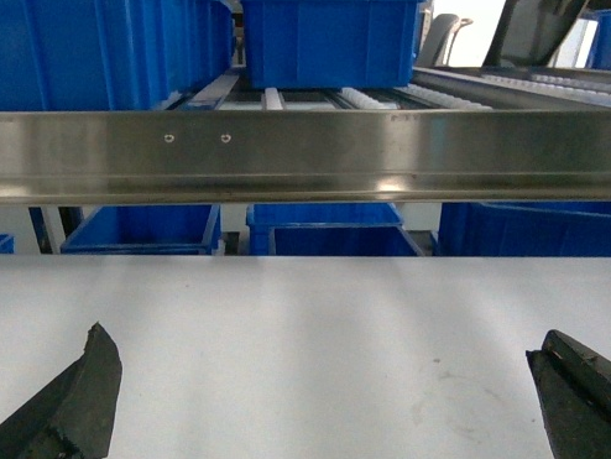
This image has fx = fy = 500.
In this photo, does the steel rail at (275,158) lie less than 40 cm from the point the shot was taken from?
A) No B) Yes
A
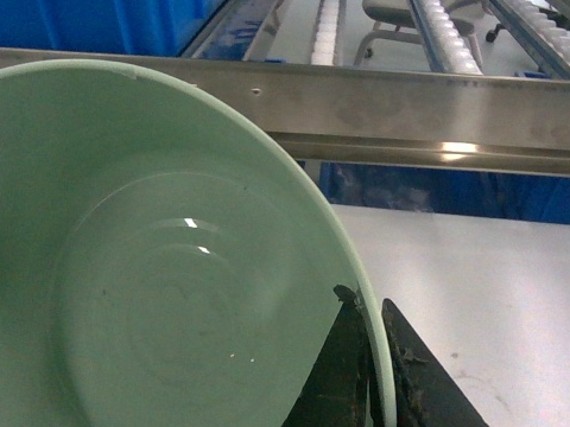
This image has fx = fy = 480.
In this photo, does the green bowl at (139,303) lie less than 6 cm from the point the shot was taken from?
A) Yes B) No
B
